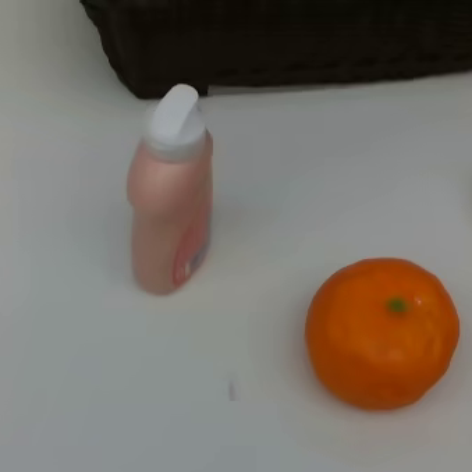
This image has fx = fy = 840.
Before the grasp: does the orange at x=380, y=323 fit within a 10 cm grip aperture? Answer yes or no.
yes
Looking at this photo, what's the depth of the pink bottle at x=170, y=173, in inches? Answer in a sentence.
The pink bottle at x=170, y=173 has a depth from the camera of 14.8 in.
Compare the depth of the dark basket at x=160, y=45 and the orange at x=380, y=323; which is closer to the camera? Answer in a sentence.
Measured from the camera, the closer of the dark basket at x=160, y=45 and the orange at x=380, y=323 is the orange.
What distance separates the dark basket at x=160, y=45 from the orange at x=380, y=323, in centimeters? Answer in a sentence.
Measured in 3D, the distance from the dark basket at x=160, y=45 to the orange at x=380, y=323 is 20.1 cm.
